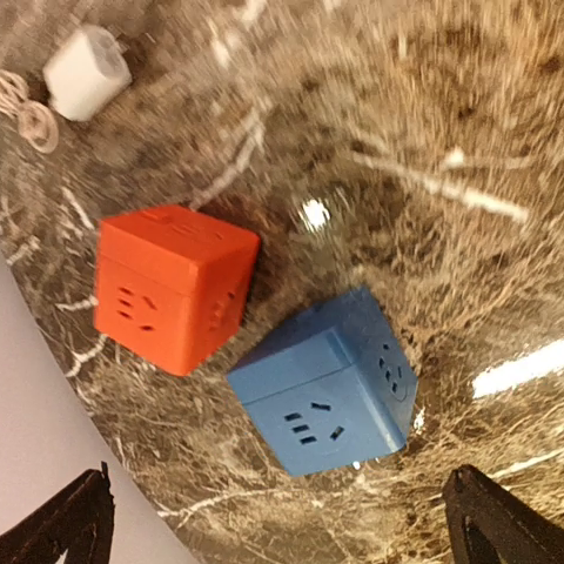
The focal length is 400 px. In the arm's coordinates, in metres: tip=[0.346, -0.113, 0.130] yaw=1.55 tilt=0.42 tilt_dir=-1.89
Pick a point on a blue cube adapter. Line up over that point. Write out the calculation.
Blue cube adapter: at (327, 387)
Spot straight below the gripper: (345, 385)
Offset right in the picture ≈ -0.007 m
Offset up in the picture ≈ -0.003 m
Picture right, in the arm's axes = (cos(yaw), sin(yaw)) = (cos(1.55), sin(1.55)) = (0.021, 1.000)
Picture up, in the arm's axes = (-sin(yaw), cos(yaw)) = (-1.000, 0.021)
Move = offset right × picture right + offset up × picture up = -0.007 × (0.021, 1.000) + (-0.003) × (-1.000, 0.021) = (0.003, -0.007) m
Goal = tip + move = (0.346, -0.113) + (0.003, -0.007) = (0.349, -0.120) m
Length of the move = √(0.003² + (-0.007)²) = 0.008 m
Lined up before the move (within 0.02 m)? 0.008 < 0.02, so yes
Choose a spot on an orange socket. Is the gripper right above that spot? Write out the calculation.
Orange socket: at (175, 264)
Spot straight below the gripper: (345, 385)
Offset right in the picture ≈ -0.071 m
Offset up in the picture ≈ 0.040 m
Picture right, in the arm's axes = (cos(yaw), sin(yaw)) = (cos(1.55), sin(1.55)) = (0.021, 1.000)
Picture up, in the arm's axes = (-sin(yaw), cos(yaw)) = (-1.000, 0.021)
Move = offset right × picture right + offset up × picture up = -0.071 × (0.021, 1.000) + 0.040 × (-1.000, 0.021) = (-0.041, -0.070) m
Goal = tip + move = (0.346, -0.113) + (-0.041, -0.070) = (0.305, -0.183) m
Length of the move = √((-0.041)² + (-0.070)²) = 0.081 m
Lined up (within 0.02 m)? 0.081 ≥ 0.02, so no
